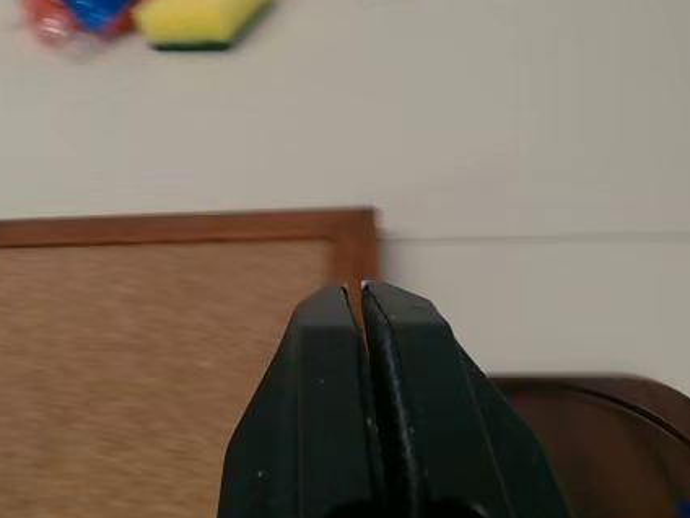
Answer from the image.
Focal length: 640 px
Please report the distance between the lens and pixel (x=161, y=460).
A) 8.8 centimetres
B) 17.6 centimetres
B) 17.6 centimetres
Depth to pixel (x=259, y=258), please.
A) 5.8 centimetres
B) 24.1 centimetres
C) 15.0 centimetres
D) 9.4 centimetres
B) 24.1 centimetres
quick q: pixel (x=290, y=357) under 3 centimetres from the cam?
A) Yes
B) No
B) No
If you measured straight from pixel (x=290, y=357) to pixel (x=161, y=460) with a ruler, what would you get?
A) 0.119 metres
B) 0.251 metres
A) 0.119 metres
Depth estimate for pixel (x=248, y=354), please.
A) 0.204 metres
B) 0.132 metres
A) 0.204 metres
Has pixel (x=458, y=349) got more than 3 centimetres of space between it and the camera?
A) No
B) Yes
B) Yes
